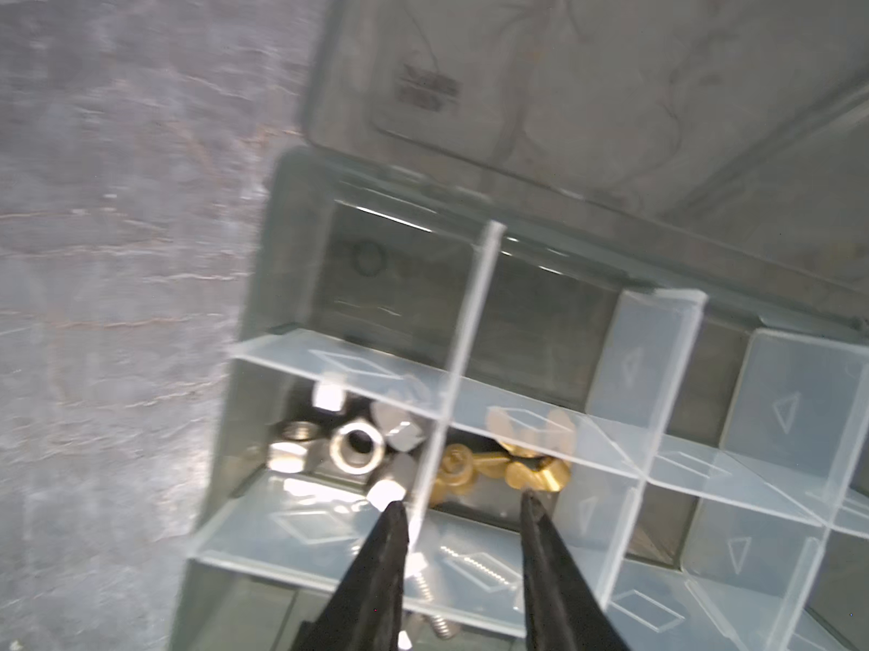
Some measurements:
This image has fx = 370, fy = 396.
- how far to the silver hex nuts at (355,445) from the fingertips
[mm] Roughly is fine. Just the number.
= 97
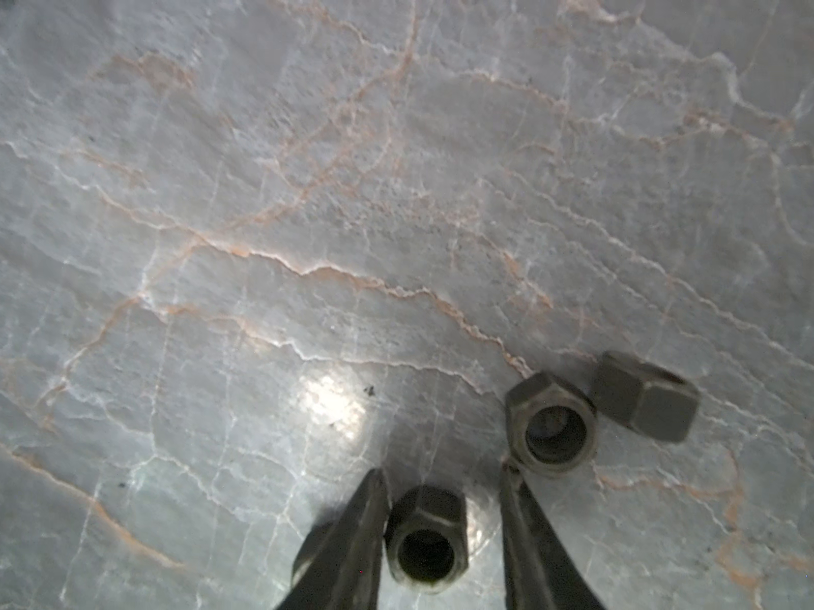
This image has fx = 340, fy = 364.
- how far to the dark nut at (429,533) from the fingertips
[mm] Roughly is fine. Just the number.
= 11
